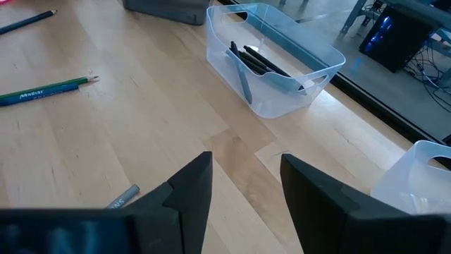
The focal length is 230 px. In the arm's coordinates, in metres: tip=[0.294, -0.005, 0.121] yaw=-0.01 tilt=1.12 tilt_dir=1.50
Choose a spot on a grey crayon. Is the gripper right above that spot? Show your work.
Grey crayon: at (132, 191)
Going straight down, the gripper lands at: (215, 248)
Error right in the image: about -0.086 m
Error up in the image: about 0.047 m
Image right, in the arm's axes = (cos(yaw), sin(yaw)) = (cos(-0.01), sin(-0.01)) = (1.000, -0.010)
Image up, in the arm's axes = (-sin(yaw), cos(yaw)) = (0.010, 1.000)
Move = error right * image right + error up * image up = -0.086 * (1.000, -0.010) + 0.047 * (0.010, 1.000) = (-0.086, 0.048) m
Goal = tip + move = (0.294, -0.005) + (-0.086, 0.048) = (0.208, 0.043) m
Distance to move = sqrt((-0.086)^2 + 0.048^2) = 0.098 m
Lined up (within 0.02 m)? 0.098 >= 0.02, so no
